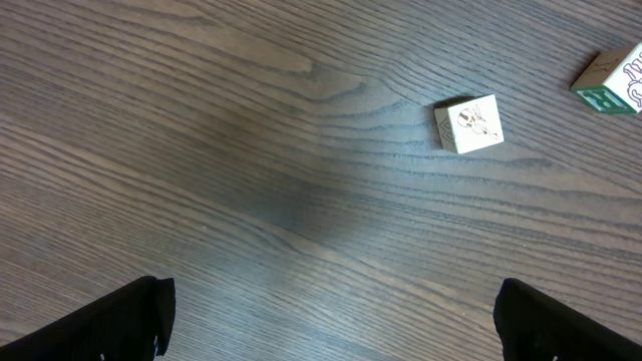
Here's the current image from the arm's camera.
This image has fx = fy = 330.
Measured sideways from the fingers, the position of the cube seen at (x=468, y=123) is 9.2 centimeters to the right.
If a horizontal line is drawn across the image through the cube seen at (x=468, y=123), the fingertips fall below it.
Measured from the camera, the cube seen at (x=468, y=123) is 20.3 centimeters away.
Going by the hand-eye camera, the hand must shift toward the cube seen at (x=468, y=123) up.
